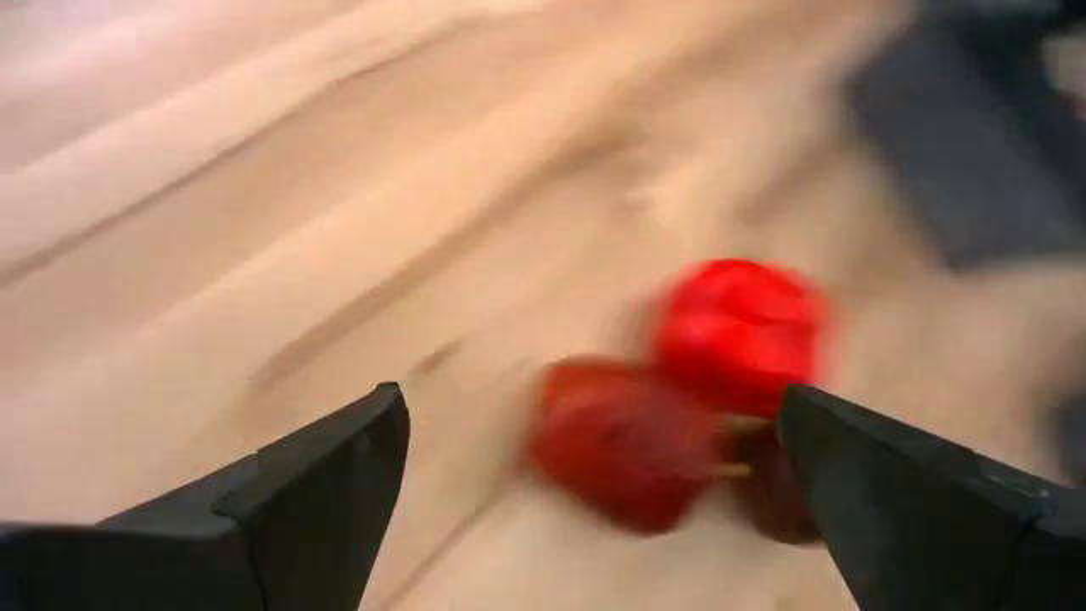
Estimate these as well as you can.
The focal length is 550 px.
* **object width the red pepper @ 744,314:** 2.9 inches
